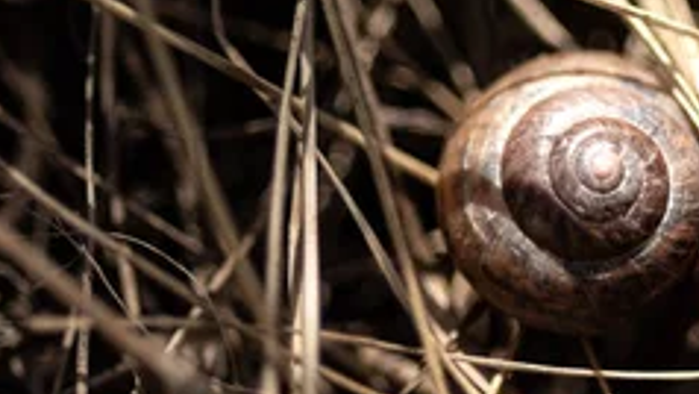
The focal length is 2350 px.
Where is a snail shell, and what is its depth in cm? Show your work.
Pixel: (577, 192)
Opposite edges: (547, 327), (606, 54)
Size in pixels = sqrt((606 - 547)^2 + (327 - 54)^2) = 279 px
Real size: about 2.1 cm
Distance from the camera = focal length * real size / size in pixels = 2350 * 2.1 / 279 = 17.7 cm
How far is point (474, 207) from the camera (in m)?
0.175
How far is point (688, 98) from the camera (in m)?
0.179
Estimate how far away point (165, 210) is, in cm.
18.7
